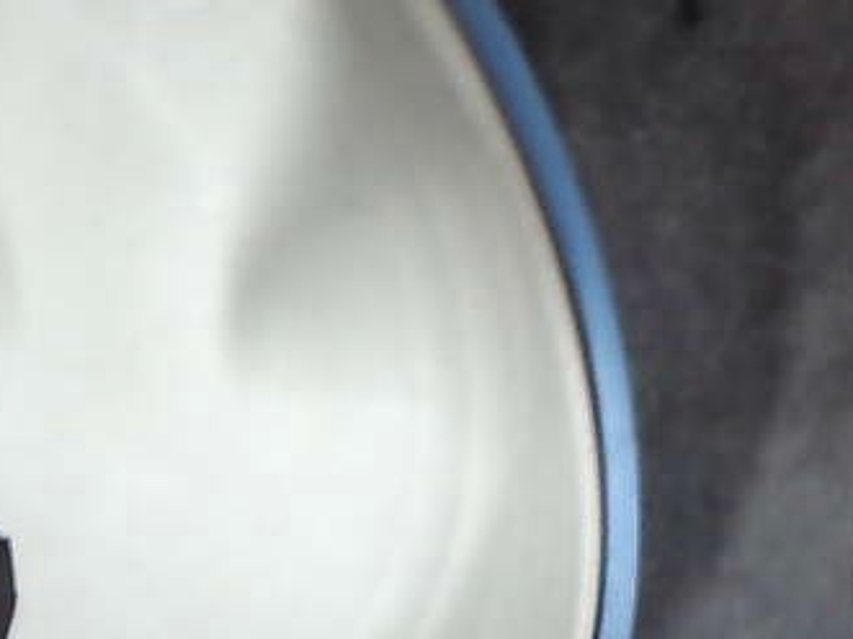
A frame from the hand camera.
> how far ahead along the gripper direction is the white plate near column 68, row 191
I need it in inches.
Around 1.6 inches
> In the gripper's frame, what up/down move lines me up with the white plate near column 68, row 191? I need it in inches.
1.1 inches up
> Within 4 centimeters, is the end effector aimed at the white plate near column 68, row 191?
No
